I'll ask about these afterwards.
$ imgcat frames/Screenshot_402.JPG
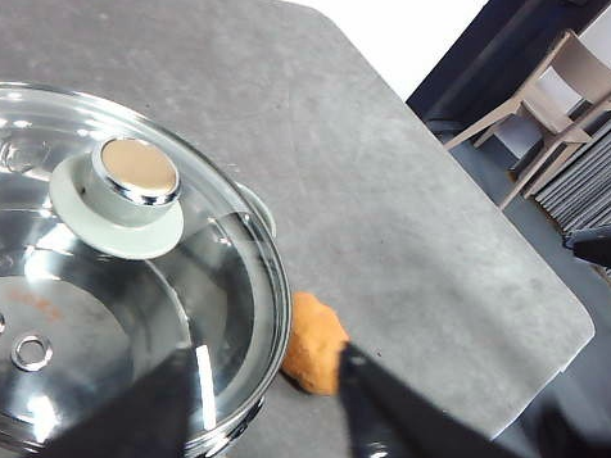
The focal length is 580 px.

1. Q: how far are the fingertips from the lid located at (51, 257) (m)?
The fingertips are 0.310 m from the lid located at (51, 257).
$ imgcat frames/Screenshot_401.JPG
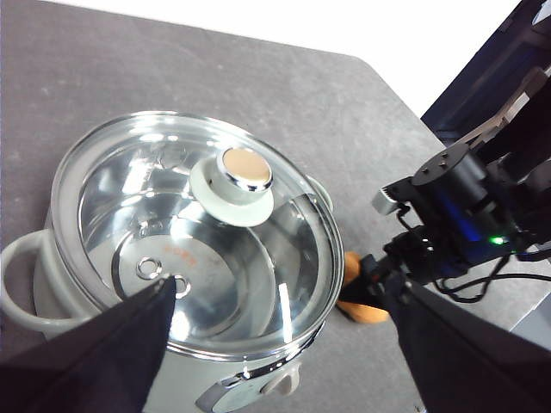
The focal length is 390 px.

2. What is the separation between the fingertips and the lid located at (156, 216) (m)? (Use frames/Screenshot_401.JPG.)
Distance is 0.297 m.
